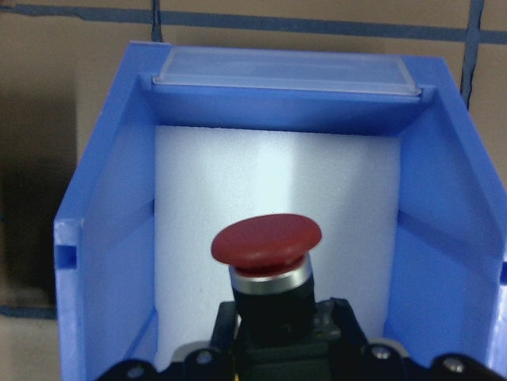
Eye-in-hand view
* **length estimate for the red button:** 0.041 metres
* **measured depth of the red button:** 0.129 metres
